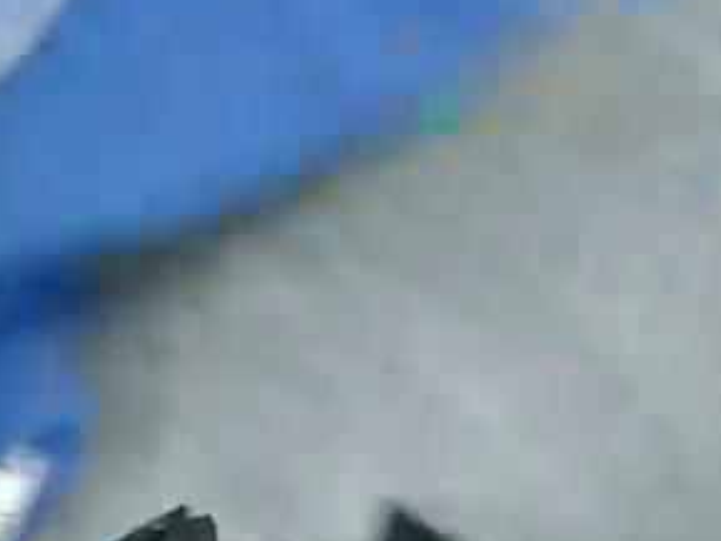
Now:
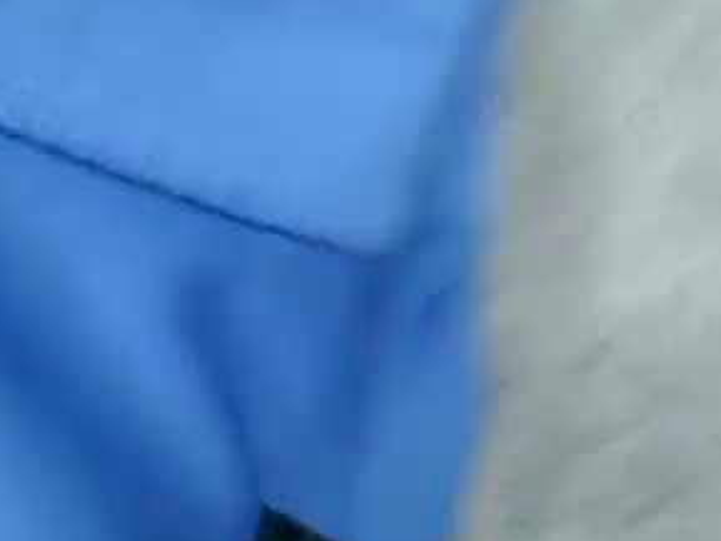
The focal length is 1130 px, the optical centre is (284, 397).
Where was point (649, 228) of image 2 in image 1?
out of view
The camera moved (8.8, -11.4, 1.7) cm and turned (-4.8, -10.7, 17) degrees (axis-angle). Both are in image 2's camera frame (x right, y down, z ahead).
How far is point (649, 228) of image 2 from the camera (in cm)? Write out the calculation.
In image 1: out of view, so can't triangulate
Depth ≈ 17.7 cm
